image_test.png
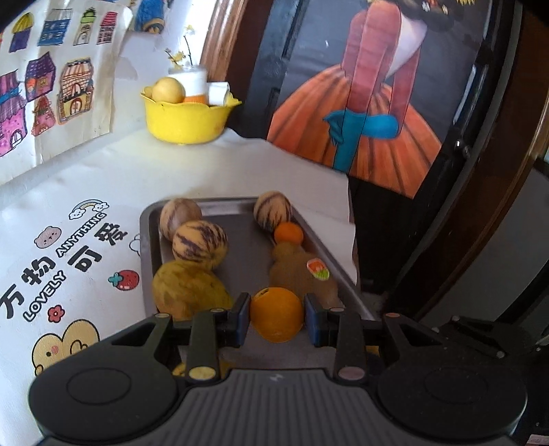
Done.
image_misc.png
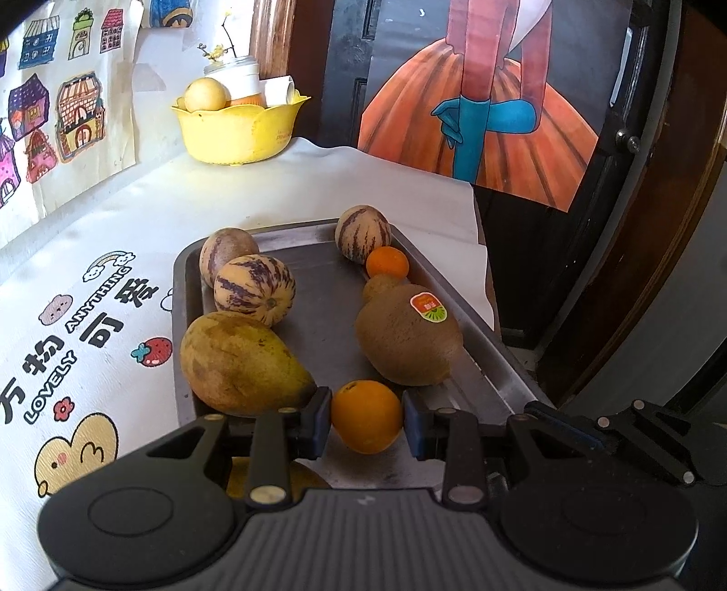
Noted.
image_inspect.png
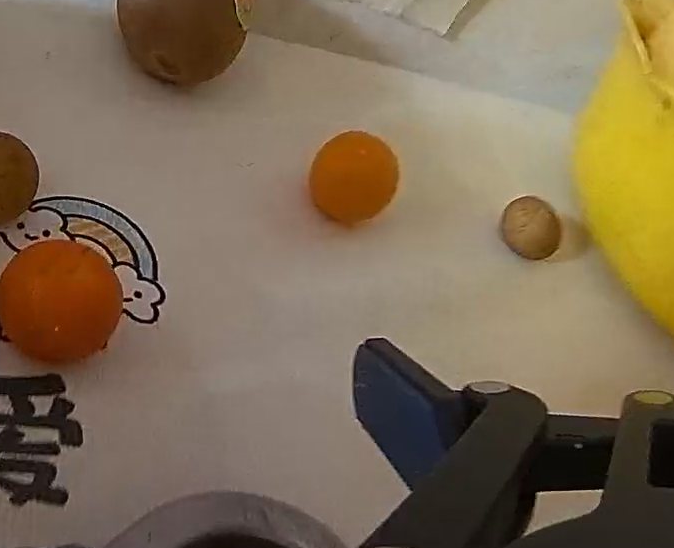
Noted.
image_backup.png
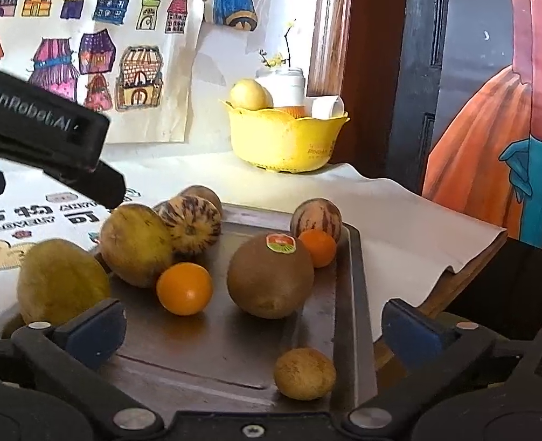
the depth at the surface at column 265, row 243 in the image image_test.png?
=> About 30.7 centimeters.
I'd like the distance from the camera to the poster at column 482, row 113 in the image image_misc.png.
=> 65.5 centimeters or so.
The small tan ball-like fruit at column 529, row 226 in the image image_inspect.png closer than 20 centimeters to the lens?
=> no
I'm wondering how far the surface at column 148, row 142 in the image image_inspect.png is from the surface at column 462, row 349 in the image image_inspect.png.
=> About 13.9 centimeters, straight-line.
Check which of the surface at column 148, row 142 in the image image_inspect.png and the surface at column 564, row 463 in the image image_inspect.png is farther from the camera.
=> The surface at column 148, row 142 in the image image_inspect.png is the more distant one.
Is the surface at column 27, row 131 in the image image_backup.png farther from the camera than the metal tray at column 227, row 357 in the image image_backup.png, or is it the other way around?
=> The metal tray at column 227, row 357 in the image image_backup.png is more distant.
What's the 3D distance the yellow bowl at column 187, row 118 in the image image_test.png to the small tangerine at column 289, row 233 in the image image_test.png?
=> Best guess: 30.1 centimeters.
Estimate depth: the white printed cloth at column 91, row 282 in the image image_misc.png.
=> About 22.7 centimeters from the camera.
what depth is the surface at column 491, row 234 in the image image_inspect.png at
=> Depth: 33.1 centimeters.
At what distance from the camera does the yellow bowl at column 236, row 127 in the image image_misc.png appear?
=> 37.0 centimeters from the camera.
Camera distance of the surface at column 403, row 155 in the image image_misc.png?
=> Somewhere near 76.1 centimeters.
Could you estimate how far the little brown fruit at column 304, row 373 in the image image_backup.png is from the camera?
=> Looks like 18.0 centimeters.
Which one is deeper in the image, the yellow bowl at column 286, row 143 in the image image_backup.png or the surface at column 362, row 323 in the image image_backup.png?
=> It's the yellow bowl at column 286, row 143 in the image image_backup.png.
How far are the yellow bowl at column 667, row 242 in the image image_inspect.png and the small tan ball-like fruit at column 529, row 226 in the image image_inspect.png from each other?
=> About 6.4 centimeters.
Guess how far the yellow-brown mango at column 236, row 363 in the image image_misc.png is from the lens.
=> I'd estimate 14.6 centimeters.
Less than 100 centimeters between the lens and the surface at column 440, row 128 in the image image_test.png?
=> yes
